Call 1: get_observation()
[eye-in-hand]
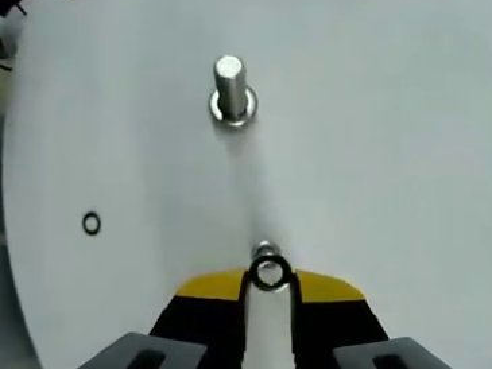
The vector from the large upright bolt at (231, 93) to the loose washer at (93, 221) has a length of 15 cm.
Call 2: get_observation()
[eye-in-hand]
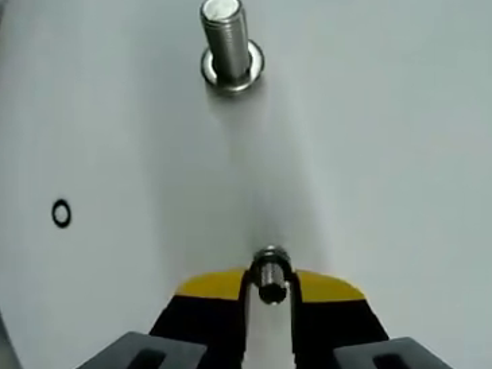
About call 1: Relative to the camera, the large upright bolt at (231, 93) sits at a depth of 17 cm.
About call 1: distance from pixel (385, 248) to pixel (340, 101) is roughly 12 cm
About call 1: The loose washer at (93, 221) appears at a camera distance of 21 cm.
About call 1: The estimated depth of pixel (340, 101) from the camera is 22 cm.
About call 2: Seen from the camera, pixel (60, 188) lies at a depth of 16 cm.
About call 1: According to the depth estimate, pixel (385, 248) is 20 cm from the camera.
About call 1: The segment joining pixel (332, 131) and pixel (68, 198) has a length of 23 cm.
